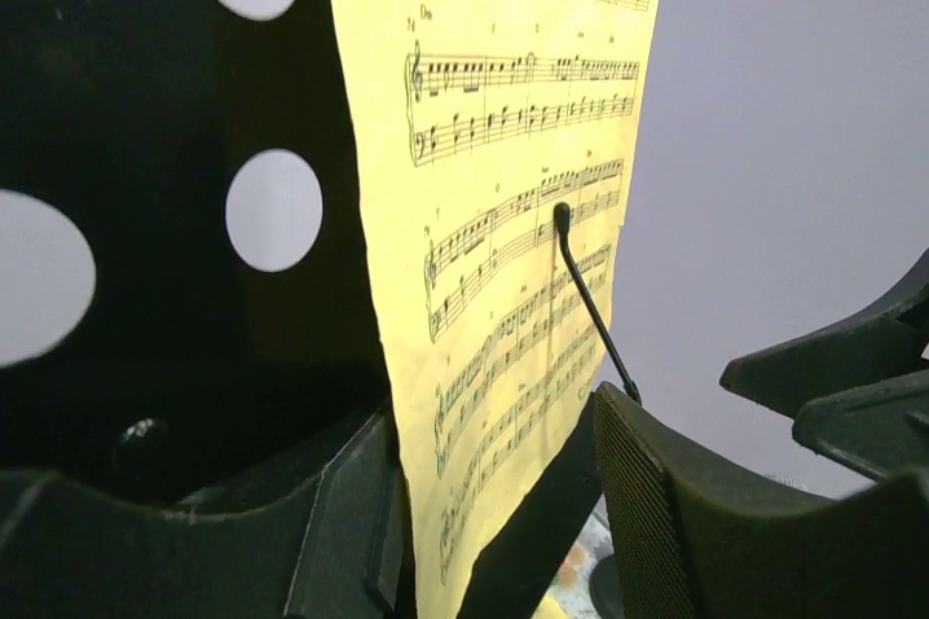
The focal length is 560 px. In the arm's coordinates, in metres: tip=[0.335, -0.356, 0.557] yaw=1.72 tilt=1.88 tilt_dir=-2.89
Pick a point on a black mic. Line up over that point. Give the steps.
Black mic: at (563, 206)
Where the gripper would land: (453, 522)
Error right in the image ≈ 0.015 m
Error up in the image ≈ 0.086 m
Image right, in the arm's axes = (cos(yaw), sin(yaw)) = (cos(1.72), sin(1.72)) = (-0.149, 0.989)
Image up, in the arm's axes = (-sin(yaw), cos(yaw)) = (-0.989, -0.149)
Move = error right × image right + error up × image up = 0.015 × (-0.149, 0.989) + 0.086 × (-0.989, -0.149) = (-0.087, 0.002) m
Goal = tip + move = (0.335, -0.356) + (-0.087, 0.002) = (0.248, -0.354) m
Distance to move = √((-0.087)² + 0.002²) = 0.087 m
Lined up before moving (within 0.02 m)? 0.087 ≥ 0.02, so no
